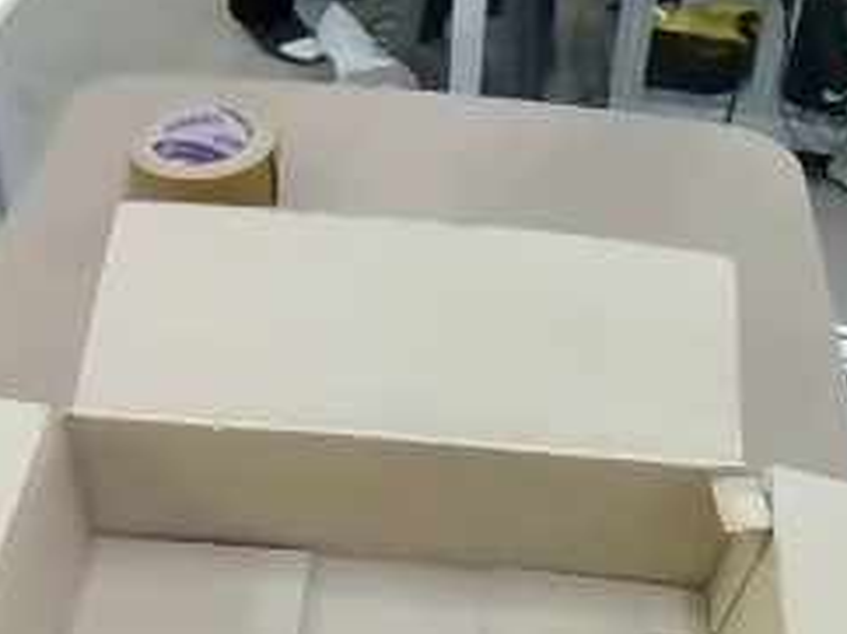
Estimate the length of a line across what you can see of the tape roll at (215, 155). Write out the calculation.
Real span ≈ 10.4 cm
Edge pixels: (131, 155), (278, 155)
Span in the image = 278 - 131 = 147 px
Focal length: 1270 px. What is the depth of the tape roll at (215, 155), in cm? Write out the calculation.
Distance from the camera = focal length × real span / span in the image = 1270 × 10.4 / 147 = 89.9 cm
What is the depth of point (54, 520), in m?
0.63
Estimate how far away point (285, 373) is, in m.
0.64
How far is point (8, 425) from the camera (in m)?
0.60
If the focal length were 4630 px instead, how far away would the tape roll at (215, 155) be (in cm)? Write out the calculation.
Distance from the camera = focal length × real span / span in the image = 4630 × 10.4 / 147 = 327.6 cm
